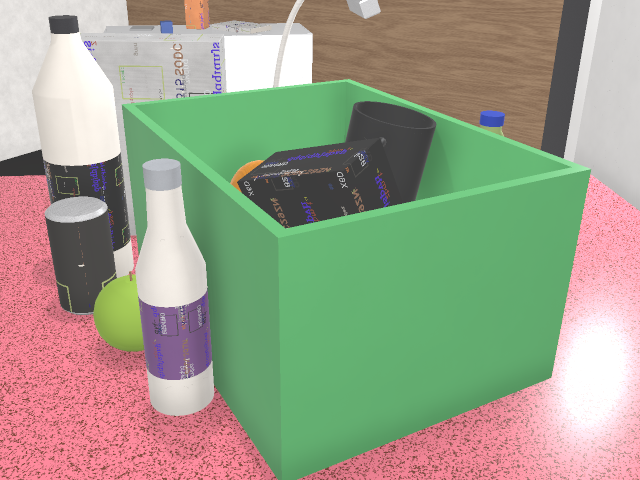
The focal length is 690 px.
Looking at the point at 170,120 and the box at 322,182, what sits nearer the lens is the box at 322,182.
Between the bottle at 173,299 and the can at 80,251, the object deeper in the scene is the can.
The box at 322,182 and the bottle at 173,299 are 167 mm apart.
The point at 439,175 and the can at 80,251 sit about 401 mm from each other.
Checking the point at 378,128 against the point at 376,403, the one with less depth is the point at 376,403.
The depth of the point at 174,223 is 563 mm.
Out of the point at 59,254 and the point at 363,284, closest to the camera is the point at 363,284.
